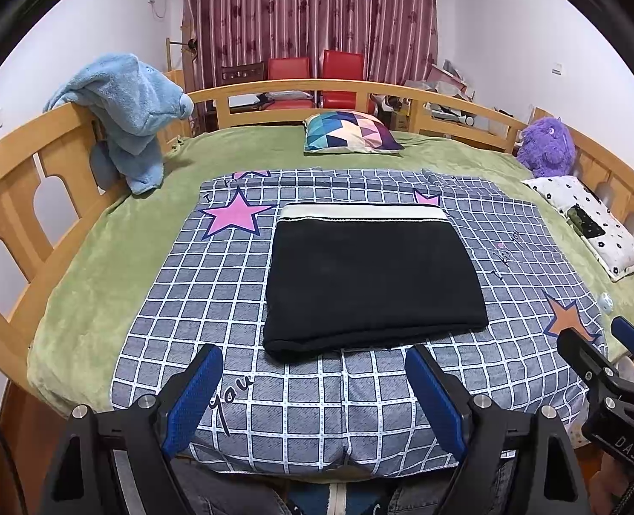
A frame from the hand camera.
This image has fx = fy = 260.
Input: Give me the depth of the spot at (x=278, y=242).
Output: Approx. 44.7 centimeters.
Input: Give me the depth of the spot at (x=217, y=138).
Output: Approx. 105.3 centimeters.
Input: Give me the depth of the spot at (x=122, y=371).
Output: Approx. 27.6 centimeters.
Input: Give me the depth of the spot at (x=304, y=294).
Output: Approx. 35.6 centimeters.
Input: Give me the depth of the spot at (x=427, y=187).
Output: Approx. 65.5 centimeters.
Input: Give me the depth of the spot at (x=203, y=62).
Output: Approx. 186.7 centimeters.
